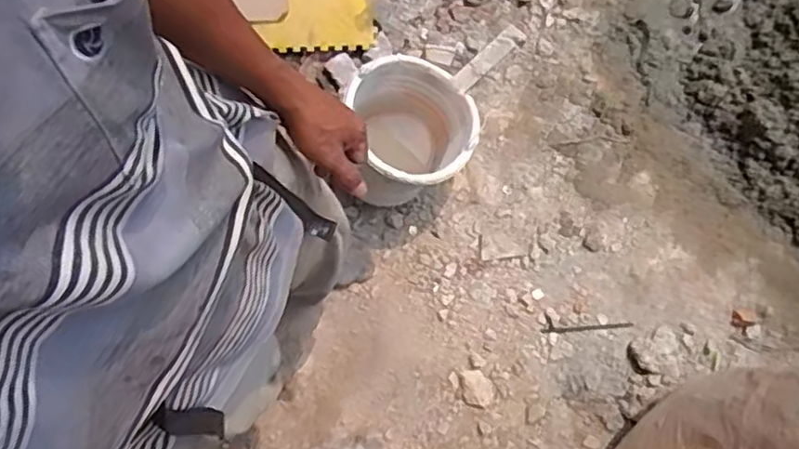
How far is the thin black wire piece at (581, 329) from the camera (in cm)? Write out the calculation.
Opposite edges: (541, 330), (632, 327)
Actual size: about 17.7 cm
Apparent size = sqrt((632 - 541)^2 + (330 - 327)^2) = 91 px
Focal length: about 670 px
Depth = focal length * actual size / apparent size = 670 * 17.7 / 91 = 130.3 cm
